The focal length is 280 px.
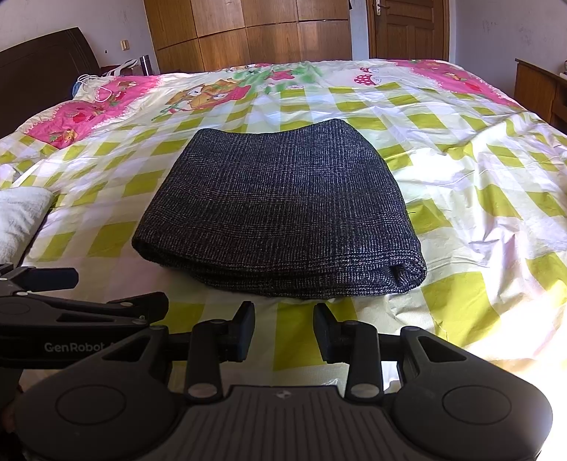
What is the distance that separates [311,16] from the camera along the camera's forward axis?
1.726 meters

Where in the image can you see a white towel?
[11,217]

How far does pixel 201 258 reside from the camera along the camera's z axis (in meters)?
0.185

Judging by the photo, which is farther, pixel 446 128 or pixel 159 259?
pixel 446 128

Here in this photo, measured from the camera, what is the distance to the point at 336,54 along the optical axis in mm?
1951

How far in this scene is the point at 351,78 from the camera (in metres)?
0.675

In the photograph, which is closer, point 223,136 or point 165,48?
point 223,136

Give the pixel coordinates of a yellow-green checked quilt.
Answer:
(485, 195)

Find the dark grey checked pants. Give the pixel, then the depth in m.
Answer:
(277, 210), 0.234 m

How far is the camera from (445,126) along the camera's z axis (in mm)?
375

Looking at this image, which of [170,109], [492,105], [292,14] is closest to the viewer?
[492,105]

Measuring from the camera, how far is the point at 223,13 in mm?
1712

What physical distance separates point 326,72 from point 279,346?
0.832 meters

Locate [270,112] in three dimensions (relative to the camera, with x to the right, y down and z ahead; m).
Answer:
(-0.024, -0.222, 0.486)

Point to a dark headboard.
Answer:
(33, 84)

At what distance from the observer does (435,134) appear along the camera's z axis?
0.358 m

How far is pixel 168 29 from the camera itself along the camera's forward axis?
177.7cm

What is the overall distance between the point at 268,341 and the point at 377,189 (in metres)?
0.157

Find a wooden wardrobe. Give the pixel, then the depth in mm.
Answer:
[266,28], 1811 mm

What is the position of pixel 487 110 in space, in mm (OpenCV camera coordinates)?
(478, -288, 471)

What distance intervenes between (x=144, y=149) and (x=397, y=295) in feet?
1.560
